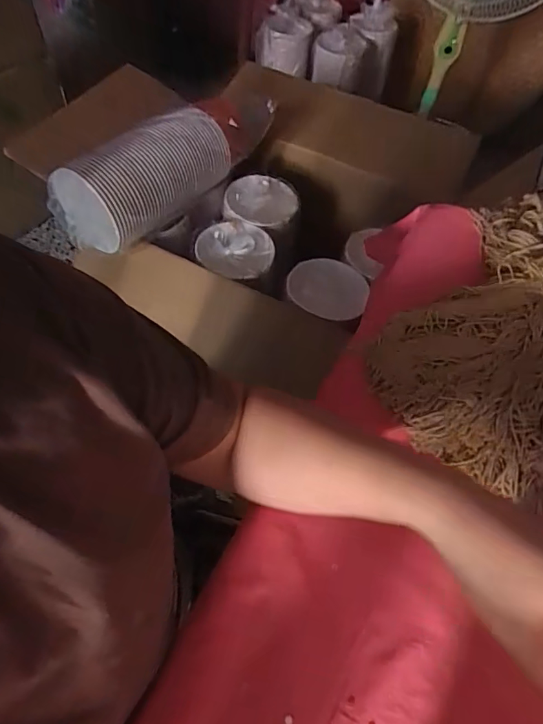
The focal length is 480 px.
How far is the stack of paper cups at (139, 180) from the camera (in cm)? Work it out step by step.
Opposite edges: (60, 225), (225, 137)
True span ≈ 36.5 cm
Span in the image = √((225 - 60)² + (225 - 137)²) = 187 px
Depth = focal length × true span / span in the image = 480 × 36.5 / 187 = 93.7 cm
